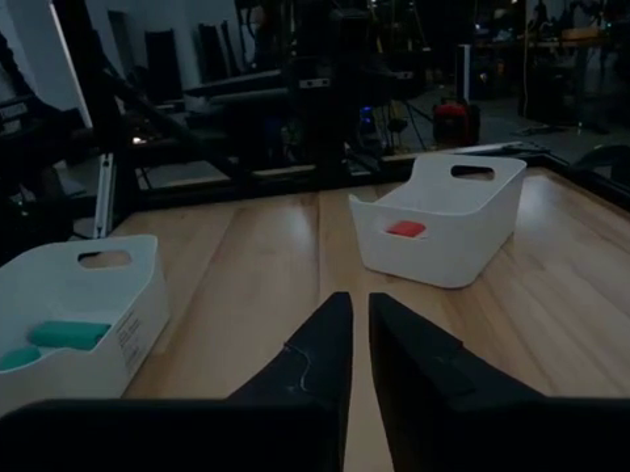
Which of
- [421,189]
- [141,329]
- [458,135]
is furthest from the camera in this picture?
[458,135]

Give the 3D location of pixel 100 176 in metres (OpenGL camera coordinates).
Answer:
(-0.353, 0.098, -0.701)

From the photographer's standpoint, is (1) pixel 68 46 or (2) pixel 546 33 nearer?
(1) pixel 68 46

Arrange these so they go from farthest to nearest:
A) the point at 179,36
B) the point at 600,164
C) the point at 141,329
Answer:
the point at 179,36, the point at 600,164, the point at 141,329

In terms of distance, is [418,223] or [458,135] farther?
[458,135]

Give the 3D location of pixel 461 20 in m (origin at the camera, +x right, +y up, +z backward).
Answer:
(1.656, 2.441, -4.766)

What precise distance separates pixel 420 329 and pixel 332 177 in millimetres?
674

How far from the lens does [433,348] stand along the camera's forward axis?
0.073 m

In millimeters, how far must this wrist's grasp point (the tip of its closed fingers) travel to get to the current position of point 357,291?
323

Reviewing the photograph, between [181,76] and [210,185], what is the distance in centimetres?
484.4

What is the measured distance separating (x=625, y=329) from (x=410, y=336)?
339 millimetres

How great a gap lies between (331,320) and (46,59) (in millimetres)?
5733

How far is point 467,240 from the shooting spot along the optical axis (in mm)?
386

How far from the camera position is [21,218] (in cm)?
78.0

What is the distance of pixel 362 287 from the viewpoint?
43.2 centimetres

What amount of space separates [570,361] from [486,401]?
30.5 centimetres

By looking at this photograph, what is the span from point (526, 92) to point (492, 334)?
5138 mm

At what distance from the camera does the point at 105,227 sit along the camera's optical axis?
0.674 metres

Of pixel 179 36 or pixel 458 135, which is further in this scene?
pixel 179 36

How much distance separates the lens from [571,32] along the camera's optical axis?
4270mm

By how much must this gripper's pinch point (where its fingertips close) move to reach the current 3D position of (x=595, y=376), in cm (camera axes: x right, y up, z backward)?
(18.2, -7.8, -17.9)

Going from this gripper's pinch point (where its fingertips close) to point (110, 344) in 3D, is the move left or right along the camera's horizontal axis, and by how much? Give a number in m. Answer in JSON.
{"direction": "left", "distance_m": 0.162}

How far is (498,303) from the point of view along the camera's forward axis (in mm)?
380

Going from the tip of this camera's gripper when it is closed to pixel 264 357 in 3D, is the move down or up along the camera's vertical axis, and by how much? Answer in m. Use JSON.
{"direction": "down", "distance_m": 0.081}

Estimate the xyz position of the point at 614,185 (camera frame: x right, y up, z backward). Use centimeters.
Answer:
(40.0, 6.7, -55.7)

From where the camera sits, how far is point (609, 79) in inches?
163.04

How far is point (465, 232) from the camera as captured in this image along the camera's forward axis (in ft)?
1.244
